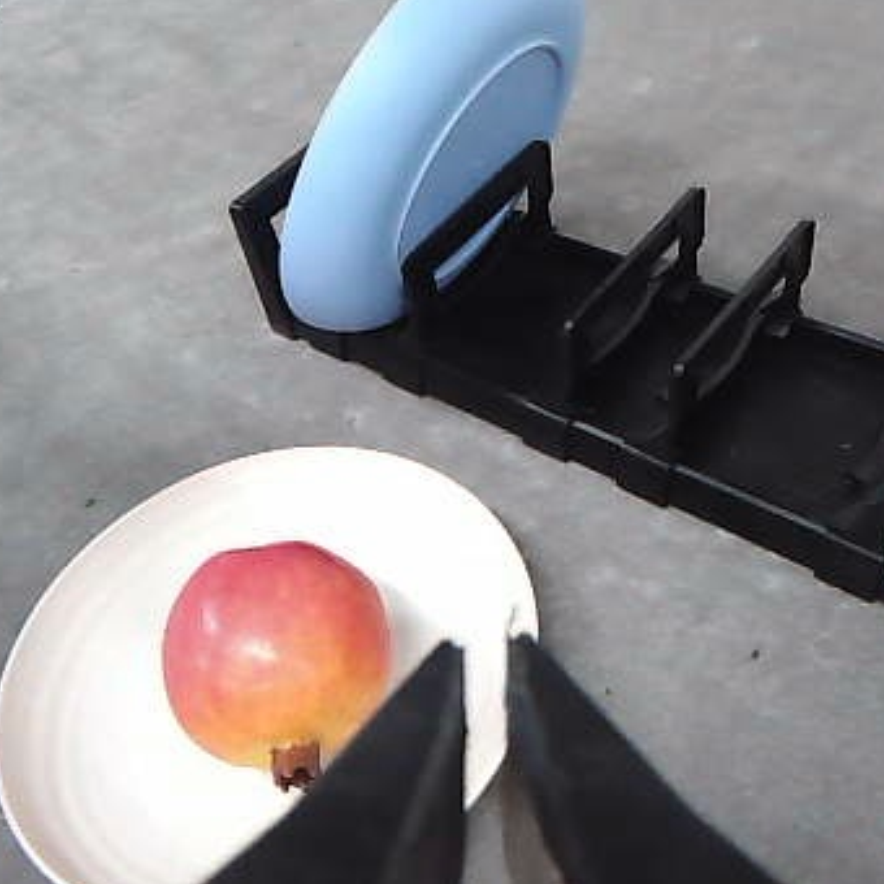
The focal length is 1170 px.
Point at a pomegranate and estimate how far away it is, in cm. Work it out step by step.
Position in the image: (274, 648)
Opposite edges: (191, 737), (355, 567)
Size in pixels = sqrt((355 - 191)^2 + (737 - 567)^2) = 236 px
True size: about 7.7 cm
Distance from the camera = focal length * true size / size in pixels = 1170 * 7.7 / 236 = 38.2 cm
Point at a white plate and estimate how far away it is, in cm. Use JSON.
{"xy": [110, 726], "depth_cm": 43.9}
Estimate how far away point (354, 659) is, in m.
0.390
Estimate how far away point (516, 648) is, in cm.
12.8
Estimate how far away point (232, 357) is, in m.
0.589
